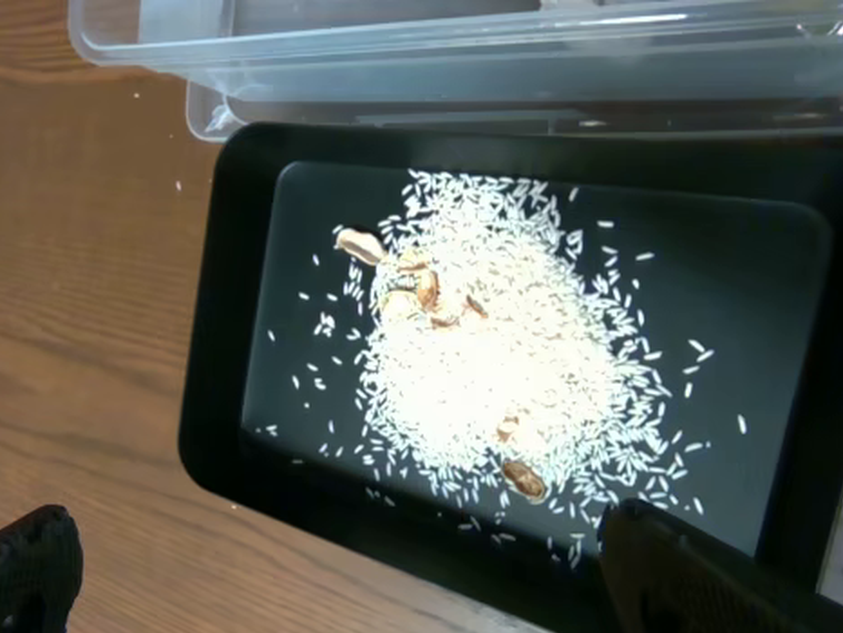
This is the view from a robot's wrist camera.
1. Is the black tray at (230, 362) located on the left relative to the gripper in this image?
yes
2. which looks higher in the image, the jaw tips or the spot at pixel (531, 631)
the jaw tips
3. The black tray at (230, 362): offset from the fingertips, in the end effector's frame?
57 millimeters left / 90 millimeters down / 214 millimeters forward
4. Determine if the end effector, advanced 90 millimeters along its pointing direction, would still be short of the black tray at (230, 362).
yes
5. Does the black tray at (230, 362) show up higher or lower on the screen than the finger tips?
higher
